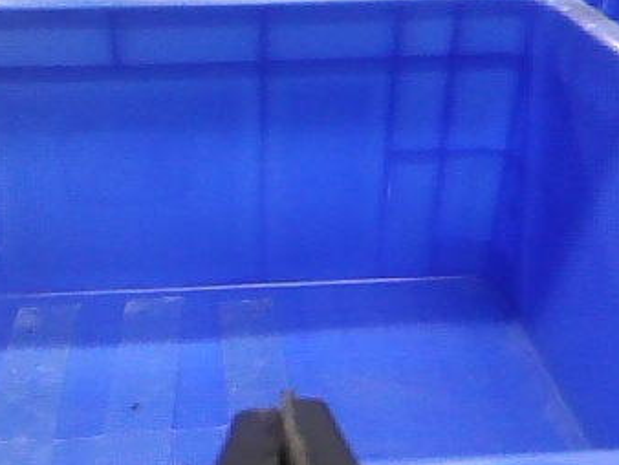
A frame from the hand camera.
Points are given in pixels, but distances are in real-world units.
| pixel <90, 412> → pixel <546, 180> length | 22.6 cm |
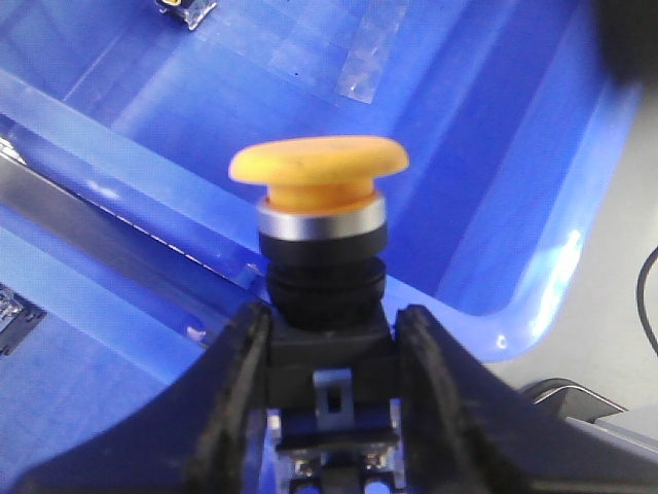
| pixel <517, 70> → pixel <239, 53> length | 22.2 cm |
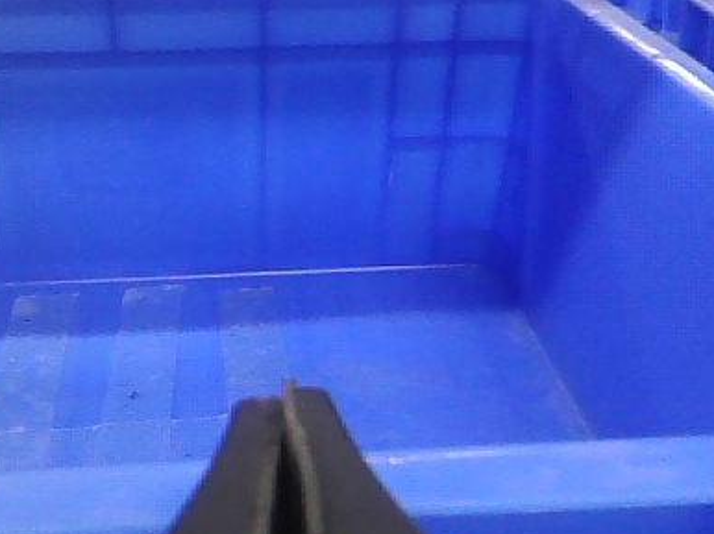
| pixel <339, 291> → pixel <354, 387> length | 7.0 cm |
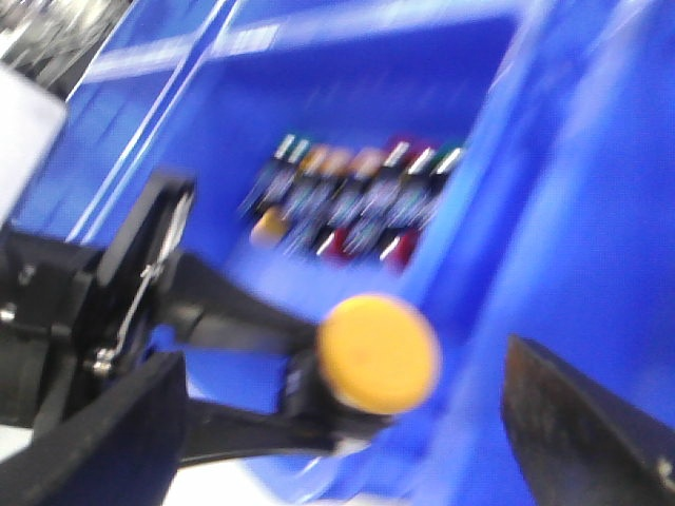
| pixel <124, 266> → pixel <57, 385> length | 4.3 cm |
